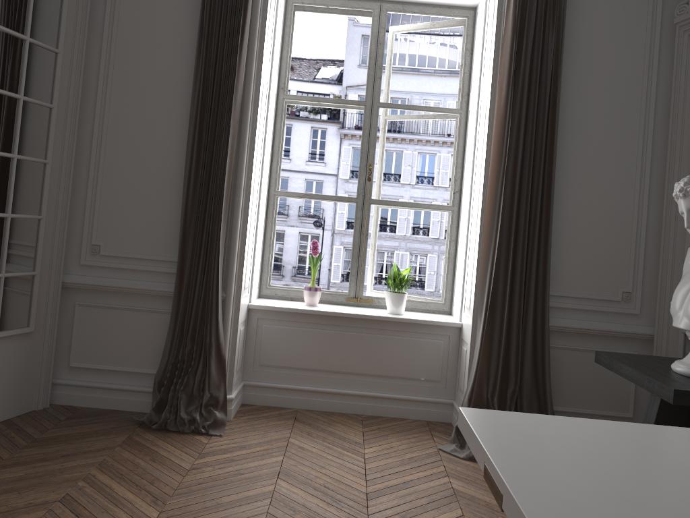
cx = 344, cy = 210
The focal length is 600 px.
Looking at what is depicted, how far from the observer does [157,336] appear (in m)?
3.80

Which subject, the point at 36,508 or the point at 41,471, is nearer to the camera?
the point at 36,508

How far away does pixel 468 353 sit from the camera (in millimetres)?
3799

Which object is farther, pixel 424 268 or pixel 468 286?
pixel 424 268

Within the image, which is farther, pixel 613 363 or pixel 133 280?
pixel 133 280

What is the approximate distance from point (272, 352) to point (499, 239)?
5.67ft

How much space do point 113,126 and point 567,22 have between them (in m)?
3.00

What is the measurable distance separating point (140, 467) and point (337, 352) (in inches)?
61.2

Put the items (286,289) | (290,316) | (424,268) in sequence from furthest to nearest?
(424,268) → (286,289) → (290,316)

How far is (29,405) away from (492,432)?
3075mm

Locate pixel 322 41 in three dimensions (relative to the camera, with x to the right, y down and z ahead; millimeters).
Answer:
(-280, -2099, 7398)

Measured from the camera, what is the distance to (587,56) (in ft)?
12.6

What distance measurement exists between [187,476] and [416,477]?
1.16 metres

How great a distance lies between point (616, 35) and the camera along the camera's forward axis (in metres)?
3.83

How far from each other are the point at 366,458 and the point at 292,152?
459 cm

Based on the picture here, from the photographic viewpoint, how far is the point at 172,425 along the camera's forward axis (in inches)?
137

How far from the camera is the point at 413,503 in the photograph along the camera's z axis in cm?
281

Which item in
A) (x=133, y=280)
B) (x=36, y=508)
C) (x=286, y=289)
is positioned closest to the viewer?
(x=36, y=508)

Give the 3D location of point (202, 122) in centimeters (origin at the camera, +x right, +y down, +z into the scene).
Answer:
(-90, -56, 377)

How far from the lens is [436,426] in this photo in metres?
3.99

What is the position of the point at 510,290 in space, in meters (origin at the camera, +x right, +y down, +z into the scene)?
(1.02, 0.49, 3.68)

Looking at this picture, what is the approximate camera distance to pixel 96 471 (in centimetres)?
285

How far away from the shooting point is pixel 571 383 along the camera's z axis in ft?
12.3
